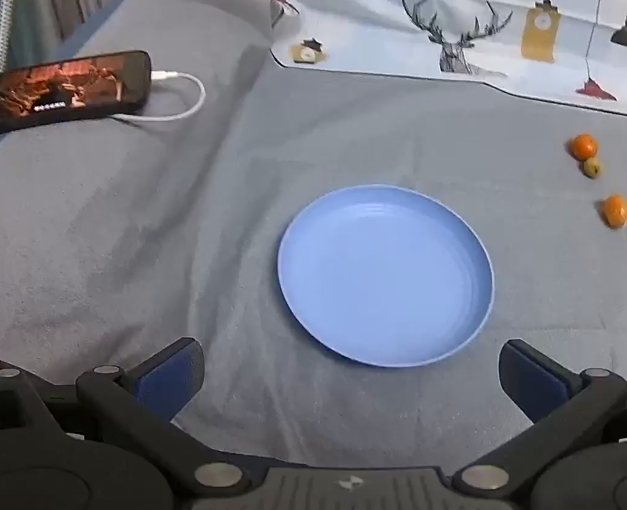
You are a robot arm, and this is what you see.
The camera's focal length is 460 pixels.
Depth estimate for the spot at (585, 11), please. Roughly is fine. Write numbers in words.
fifty-seven centimetres
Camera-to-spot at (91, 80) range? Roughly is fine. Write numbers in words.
thirty-one centimetres
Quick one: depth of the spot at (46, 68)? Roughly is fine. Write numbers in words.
thirty-two centimetres
